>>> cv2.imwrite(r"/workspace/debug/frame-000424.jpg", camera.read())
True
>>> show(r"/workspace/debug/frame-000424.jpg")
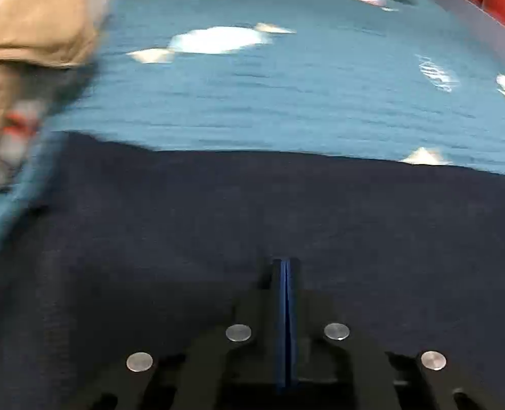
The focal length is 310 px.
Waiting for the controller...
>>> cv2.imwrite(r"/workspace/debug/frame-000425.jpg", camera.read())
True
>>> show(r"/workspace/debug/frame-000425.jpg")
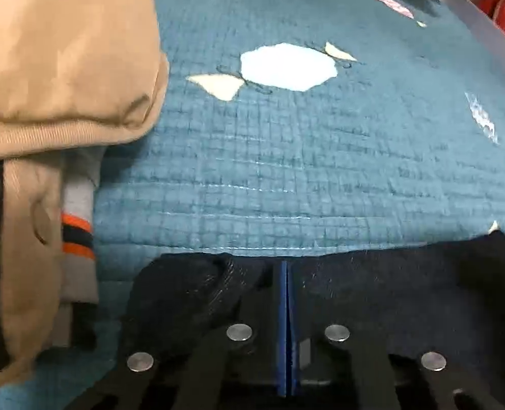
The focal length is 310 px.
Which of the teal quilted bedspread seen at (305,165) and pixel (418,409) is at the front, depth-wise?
Pixel (418,409)
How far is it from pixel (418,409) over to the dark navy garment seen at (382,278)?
~0.106 m
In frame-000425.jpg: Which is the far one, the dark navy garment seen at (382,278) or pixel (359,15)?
Pixel (359,15)
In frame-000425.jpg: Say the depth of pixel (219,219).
~0.150 m
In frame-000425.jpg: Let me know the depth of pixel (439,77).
~0.333 m
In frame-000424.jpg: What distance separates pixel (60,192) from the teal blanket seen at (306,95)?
~0.196 m
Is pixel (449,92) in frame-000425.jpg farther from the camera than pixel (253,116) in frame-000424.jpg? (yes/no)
Yes
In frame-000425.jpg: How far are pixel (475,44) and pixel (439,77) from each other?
~0.377 m
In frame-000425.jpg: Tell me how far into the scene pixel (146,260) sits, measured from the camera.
~0.132 m
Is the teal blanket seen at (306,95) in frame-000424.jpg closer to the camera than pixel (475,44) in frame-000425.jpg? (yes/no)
Yes
